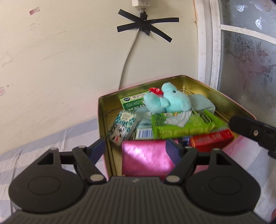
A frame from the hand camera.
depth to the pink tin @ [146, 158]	0.197 metres.
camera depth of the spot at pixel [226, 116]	0.277 metres.
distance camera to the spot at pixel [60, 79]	0.317 metres.
